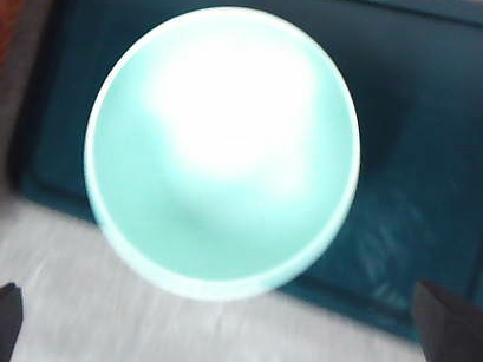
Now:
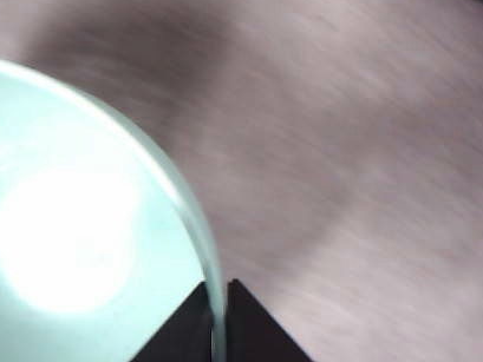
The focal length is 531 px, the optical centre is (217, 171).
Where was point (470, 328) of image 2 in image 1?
out of view
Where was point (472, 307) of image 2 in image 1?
out of view
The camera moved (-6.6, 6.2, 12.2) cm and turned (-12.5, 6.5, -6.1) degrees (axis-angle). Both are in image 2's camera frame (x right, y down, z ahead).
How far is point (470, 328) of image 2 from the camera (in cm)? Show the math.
Match in image 1: out of view, so can't triangulate
Depth ≈ 17.3 cm
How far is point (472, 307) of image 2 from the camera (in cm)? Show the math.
Match in image 1: out of view, so can't triangulate
Depth ≈ 17.3 cm
